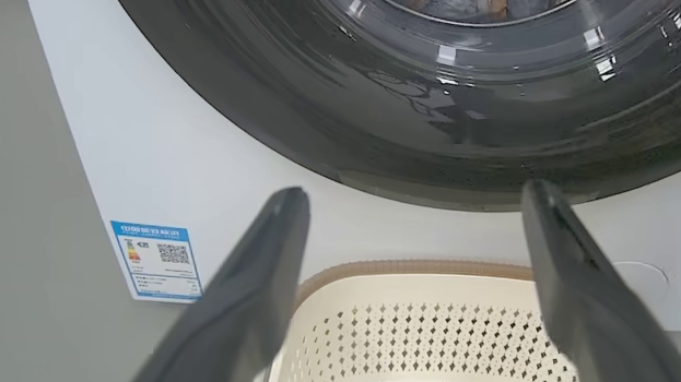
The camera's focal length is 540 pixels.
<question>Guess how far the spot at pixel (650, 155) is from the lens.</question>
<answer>32.0 cm, roughly.</answer>
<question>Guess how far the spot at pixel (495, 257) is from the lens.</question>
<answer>46.3 cm, roughly.</answer>
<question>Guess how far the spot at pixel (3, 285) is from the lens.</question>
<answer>59.7 cm, roughly.</answer>
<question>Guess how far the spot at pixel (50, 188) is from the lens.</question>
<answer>68.9 cm, roughly.</answer>
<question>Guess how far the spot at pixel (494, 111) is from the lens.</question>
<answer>33.2 cm, roughly.</answer>
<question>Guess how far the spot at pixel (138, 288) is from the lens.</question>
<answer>54.7 cm, roughly.</answer>
